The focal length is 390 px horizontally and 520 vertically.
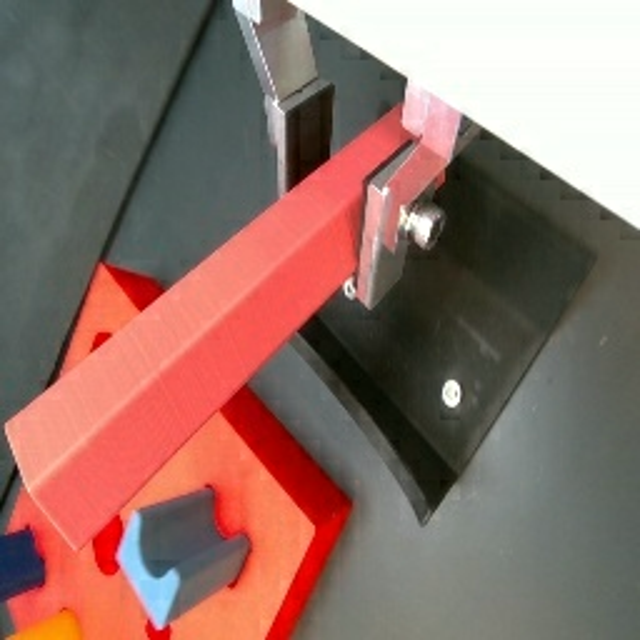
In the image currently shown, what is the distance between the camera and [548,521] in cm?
19.3

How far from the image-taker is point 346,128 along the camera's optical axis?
0.267 m

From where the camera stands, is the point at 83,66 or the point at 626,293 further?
the point at 83,66

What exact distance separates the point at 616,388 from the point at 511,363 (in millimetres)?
46

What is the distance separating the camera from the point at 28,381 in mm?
396

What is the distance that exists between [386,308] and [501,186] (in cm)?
8.1

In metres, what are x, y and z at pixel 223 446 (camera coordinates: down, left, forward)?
(0.055, 0.052, 0.230)

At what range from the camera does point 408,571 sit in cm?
22.3

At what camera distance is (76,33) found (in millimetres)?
319

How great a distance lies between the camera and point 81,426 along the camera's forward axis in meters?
0.097

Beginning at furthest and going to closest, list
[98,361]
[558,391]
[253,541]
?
[253,541] > [558,391] > [98,361]

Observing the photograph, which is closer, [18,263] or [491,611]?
[491,611]

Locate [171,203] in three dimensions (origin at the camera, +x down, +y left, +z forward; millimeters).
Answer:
(-79, 124, 344)

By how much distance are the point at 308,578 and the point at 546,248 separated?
0.599ft

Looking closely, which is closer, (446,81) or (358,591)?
(446,81)

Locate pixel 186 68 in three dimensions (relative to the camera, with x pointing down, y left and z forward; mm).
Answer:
(-171, 113, 349)

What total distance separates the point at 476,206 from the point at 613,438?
0.345ft

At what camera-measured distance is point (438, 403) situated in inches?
8.51

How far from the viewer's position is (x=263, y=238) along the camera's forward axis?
12.8cm

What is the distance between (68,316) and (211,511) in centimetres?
25.6

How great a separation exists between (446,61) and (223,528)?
21.3 centimetres

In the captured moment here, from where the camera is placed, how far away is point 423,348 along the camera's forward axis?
8.76 inches

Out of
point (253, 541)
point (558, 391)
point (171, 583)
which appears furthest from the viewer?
point (253, 541)
